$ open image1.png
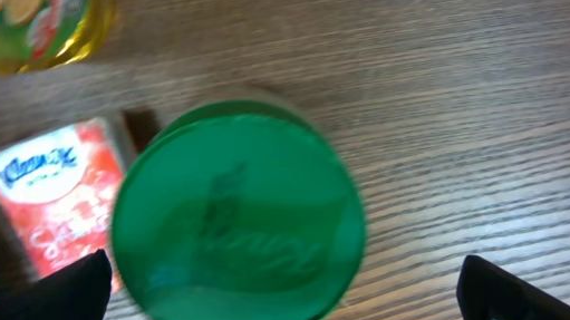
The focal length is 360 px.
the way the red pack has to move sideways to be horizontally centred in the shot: right.
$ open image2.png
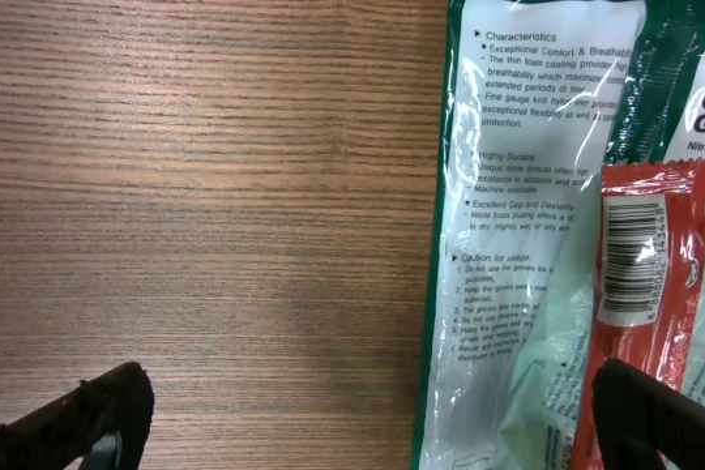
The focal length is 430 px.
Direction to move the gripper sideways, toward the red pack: right.
